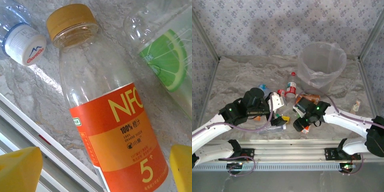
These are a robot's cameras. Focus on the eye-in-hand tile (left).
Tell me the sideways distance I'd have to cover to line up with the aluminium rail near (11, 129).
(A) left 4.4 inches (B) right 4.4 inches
(A) left 4.4 inches
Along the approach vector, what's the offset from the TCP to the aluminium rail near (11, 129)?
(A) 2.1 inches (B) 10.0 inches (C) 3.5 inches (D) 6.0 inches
(C) 3.5 inches
